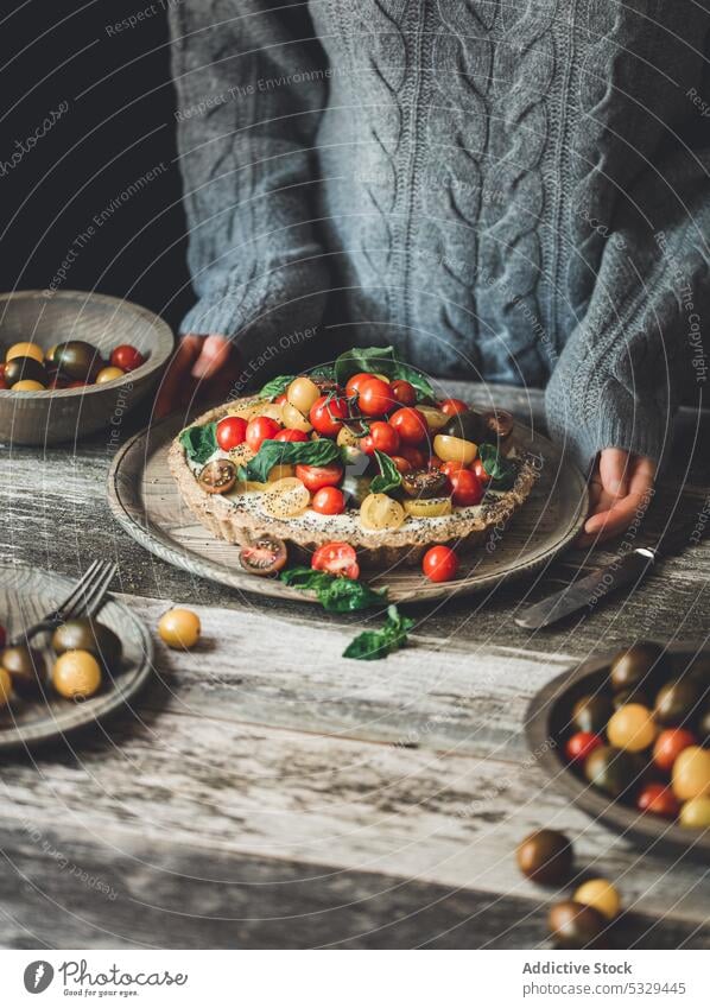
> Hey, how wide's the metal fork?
2.1 centimeters.
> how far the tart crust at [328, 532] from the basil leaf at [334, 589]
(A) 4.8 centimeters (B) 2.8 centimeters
(A) 4.8 centimeters
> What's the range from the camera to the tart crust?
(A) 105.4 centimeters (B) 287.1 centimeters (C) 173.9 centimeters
(A) 105.4 centimeters
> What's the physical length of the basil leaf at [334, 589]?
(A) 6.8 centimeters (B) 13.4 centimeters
(A) 6.8 centimeters
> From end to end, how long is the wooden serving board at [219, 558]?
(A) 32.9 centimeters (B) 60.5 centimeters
(A) 32.9 centimeters
